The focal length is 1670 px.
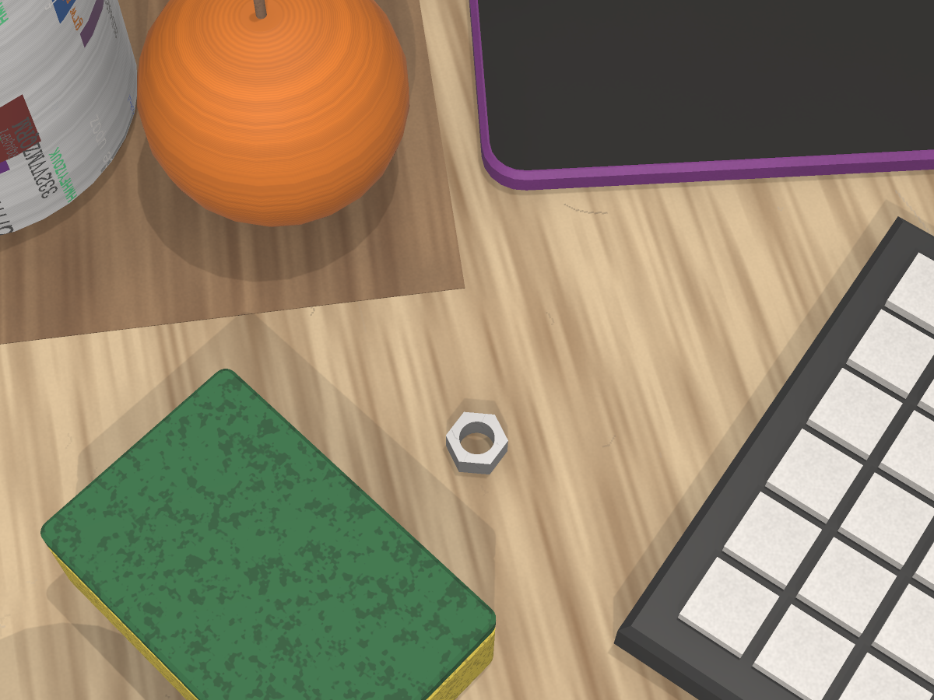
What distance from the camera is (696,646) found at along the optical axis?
14.36 inches

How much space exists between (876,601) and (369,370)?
0.132 metres

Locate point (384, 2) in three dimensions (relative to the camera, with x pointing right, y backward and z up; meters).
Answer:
(-0.023, -0.458, 0.096)

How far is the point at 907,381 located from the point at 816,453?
0.030 metres

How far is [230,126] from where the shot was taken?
37.9cm

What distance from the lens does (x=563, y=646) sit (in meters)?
0.379

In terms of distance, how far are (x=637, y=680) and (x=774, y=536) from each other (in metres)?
0.045

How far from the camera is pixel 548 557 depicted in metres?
0.388

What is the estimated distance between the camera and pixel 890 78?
43.9cm

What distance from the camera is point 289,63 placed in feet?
1.238

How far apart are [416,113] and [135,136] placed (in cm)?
7.4

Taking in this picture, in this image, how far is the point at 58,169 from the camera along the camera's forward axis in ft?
1.342

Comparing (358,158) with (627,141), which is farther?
(627,141)

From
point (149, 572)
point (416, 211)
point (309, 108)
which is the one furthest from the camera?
point (416, 211)

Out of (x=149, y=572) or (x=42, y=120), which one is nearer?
(x=149, y=572)

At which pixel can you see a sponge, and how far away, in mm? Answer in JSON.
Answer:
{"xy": [265, 565], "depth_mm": 354}

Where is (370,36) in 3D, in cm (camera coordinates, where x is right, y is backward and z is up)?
(-2.2, -39.0, 7.3)

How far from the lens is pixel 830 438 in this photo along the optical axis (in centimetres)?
38.7
